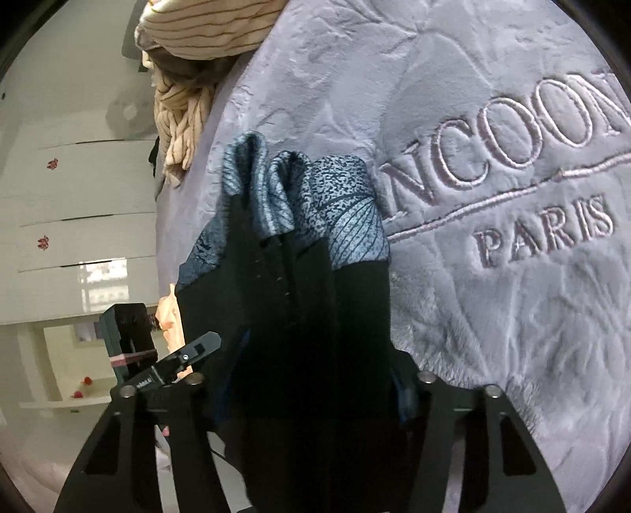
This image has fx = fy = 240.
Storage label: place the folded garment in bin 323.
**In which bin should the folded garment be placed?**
The folded garment should be placed in bin 323.

**In this picture, how far from the camera is pixel column 200, row 255? Tell me briefly.**
Close to 20.4cm.

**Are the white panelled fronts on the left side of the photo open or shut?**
They appear to be shut.

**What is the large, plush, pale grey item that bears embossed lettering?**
It is a soft blanket or bed cover.

**pixel column 129, row 237 further from lens than pixel column 198, row 190
Write 1 for yes and 0 for no.**
1

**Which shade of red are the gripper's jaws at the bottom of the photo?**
They are black, not red.

